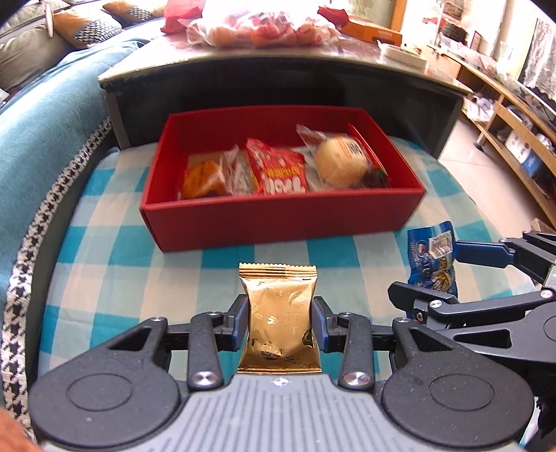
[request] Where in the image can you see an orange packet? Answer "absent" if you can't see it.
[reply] (204, 177)
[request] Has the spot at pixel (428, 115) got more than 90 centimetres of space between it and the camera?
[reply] No
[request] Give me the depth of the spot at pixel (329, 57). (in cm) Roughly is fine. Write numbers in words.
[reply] Twenty-nine centimetres
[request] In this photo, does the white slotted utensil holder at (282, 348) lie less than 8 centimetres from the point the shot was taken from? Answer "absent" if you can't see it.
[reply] absent
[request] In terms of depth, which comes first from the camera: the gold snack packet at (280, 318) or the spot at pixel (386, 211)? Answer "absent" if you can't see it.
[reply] The gold snack packet at (280, 318)
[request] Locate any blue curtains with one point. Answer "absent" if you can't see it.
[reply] absent
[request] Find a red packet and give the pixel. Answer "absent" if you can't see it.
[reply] (278, 172)
